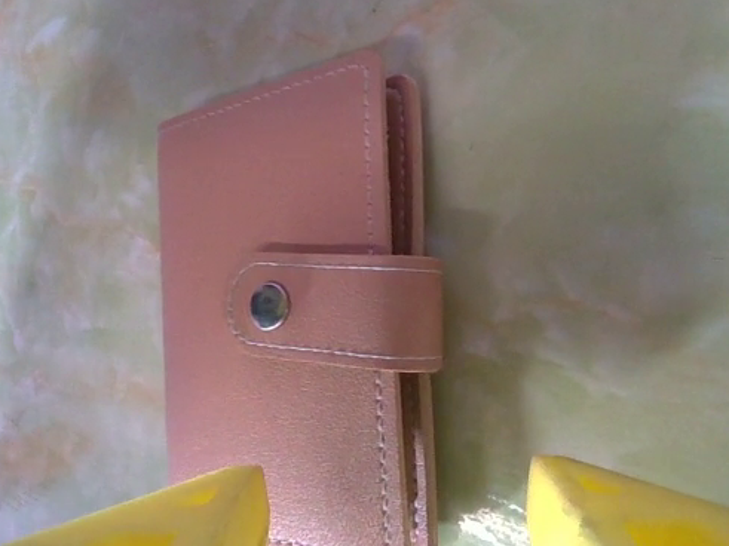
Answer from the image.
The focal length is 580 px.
Give me the range from the camera to point <221, 465>. (Unit: centimeters) Leave out the unit.

13.8

farther from camera: point <536, 52> or point <101, 484>?

point <101, 484>

How far is point <726, 104> from point <101, 484>? (Unit: centimeters) Leave out the unit.

20.8

How much larger is the depth of point <153, 272> than that of point <385, 347>? (Unit: centimeters) Leave out the unit.

7.4

Would you say point <726, 104> is behind point <441, 459>, depth-wise, from the camera's view?

No.

